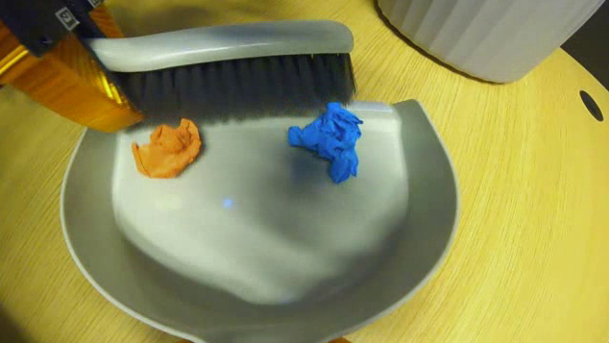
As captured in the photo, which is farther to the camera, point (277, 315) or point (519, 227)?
point (519, 227)

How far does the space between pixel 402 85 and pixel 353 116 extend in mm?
86

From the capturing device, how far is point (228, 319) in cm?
12.4

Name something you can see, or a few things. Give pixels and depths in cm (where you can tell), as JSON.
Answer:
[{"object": "orange paper wad", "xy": [168, 148], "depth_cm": 16.4}, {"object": "blue paper wad", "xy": [328, 138], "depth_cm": 17.7}, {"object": "yellow wooden desktop", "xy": [539, 224]}, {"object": "broom", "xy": [231, 62]}, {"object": "grey dustpan", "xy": [259, 224], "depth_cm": 16.5}]

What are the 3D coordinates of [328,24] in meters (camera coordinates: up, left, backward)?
(0.090, -0.015, -0.148)

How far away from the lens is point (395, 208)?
17.2 centimetres

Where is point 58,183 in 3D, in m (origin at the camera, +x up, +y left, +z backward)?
(-0.007, 0.185, -0.177)

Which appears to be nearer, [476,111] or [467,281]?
[467,281]

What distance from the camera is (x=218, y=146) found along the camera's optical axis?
18.1cm

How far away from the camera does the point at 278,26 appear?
0.142m

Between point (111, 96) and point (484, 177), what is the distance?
0.251 m

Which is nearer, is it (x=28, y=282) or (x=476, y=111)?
(x=28, y=282)

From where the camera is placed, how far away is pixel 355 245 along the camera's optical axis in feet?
0.534

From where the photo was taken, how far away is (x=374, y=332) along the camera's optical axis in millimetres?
159

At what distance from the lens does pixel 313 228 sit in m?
0.167

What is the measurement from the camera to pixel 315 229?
167 mm

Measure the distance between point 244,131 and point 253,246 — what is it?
0.262 ft

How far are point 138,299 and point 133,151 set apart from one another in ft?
0.328
